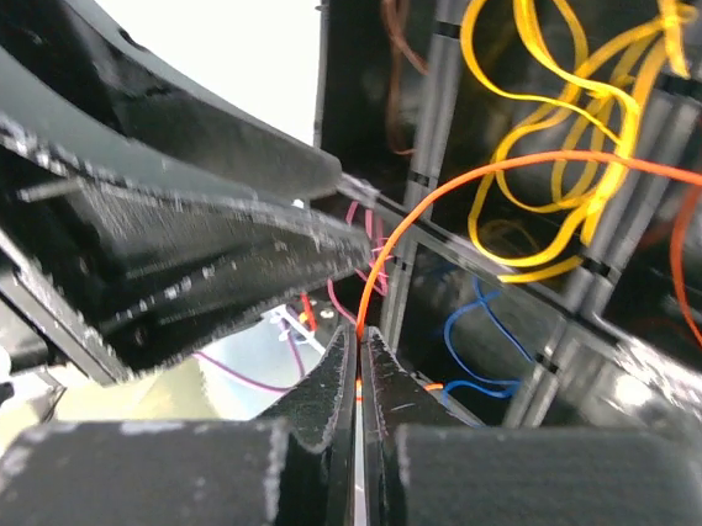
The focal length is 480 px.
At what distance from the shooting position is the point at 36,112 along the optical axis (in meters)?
0.09

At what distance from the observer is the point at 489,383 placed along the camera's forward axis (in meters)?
0.42

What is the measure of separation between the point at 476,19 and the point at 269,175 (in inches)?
6.33

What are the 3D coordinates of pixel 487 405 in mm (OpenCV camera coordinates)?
(115, 121, 399)

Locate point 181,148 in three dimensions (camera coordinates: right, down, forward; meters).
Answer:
(-0.055, -0.037, 0.160)

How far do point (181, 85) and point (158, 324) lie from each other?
0.239ft

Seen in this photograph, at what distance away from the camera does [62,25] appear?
5.12 inches

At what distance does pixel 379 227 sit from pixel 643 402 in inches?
10.09

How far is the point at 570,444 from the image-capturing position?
0.03 meters

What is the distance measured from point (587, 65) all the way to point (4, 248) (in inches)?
11.87

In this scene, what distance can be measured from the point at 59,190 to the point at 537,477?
0.361 feet

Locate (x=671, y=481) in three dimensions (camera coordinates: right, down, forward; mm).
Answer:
(21, 14, 31)

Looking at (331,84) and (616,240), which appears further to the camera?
(331,84)

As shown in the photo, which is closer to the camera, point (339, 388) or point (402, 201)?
point (339, 388)

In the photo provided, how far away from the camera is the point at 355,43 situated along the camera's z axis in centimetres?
36.8

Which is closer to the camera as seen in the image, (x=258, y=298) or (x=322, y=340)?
(x=258, y=298)

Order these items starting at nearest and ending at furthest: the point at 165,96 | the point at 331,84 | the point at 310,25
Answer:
the point at 165,96
the point at 331,84
the point at 310,25

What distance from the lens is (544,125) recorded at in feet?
1.03

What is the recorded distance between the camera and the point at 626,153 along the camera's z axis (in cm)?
20.7

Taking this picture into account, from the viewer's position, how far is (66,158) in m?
0.10

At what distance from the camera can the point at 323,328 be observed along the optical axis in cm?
61.5

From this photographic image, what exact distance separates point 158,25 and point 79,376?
26.64 inches

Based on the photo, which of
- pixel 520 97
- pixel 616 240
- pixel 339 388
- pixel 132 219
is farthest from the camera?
pixel 520 97
